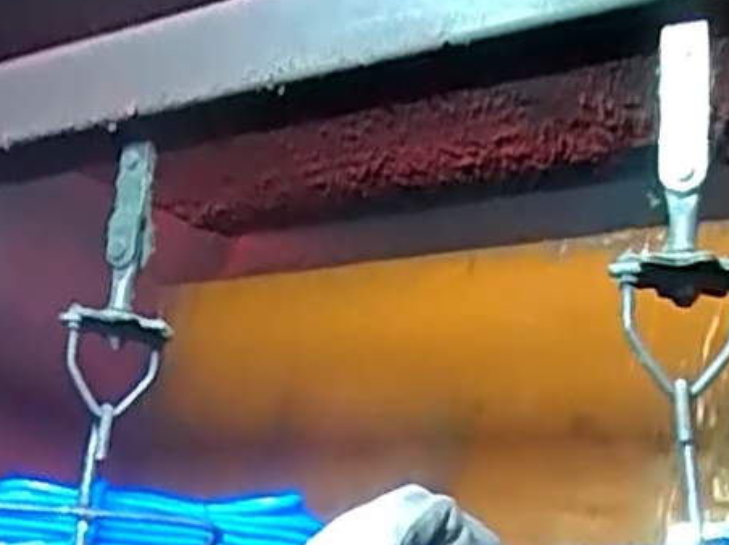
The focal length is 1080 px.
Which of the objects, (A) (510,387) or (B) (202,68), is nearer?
(B) (202,68)

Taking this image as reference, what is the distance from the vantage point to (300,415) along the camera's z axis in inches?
68.09

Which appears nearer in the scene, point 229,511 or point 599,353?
point 229,511

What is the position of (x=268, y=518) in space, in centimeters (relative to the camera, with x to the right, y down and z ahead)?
(-7.4, 18.9, 82.1)

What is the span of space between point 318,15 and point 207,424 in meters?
1.22

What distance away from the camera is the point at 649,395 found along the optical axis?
1294 mm

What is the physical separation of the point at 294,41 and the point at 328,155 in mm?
886

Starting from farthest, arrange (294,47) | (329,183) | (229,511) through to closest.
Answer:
1. (329,183)
2. (229,511)
3. (294,47)

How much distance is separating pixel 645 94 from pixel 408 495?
0.80 meters

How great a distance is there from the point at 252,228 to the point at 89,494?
3.947 ft

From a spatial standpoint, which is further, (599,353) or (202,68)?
(599,353)

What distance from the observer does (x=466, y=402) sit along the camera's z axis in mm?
1494

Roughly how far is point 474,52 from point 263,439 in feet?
4.08

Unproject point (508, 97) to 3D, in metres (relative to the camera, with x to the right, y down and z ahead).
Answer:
(0.182, -0.220, 1.364)

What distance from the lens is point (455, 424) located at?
4.941 feet

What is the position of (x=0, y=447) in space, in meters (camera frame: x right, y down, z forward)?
(-0.473, 0.228, 1.414)

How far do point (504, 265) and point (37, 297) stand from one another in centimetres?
61.5

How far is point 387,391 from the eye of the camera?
1.60 meters

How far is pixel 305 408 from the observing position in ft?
5.64

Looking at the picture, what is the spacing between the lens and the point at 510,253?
1.43 meters

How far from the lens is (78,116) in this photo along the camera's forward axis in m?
0.78

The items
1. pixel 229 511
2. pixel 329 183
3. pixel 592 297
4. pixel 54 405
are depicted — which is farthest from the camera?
pixel 329 183

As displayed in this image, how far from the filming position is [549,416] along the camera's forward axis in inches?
55.77
